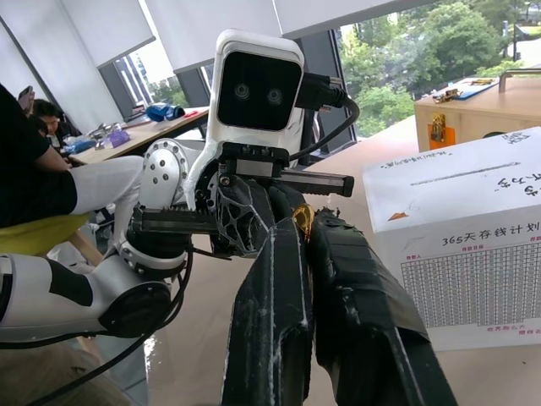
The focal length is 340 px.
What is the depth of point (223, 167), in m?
0.169
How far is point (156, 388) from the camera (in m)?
0.353
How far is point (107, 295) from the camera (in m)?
0.288
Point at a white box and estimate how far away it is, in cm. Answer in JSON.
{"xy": [455, 211], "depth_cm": 23.0}
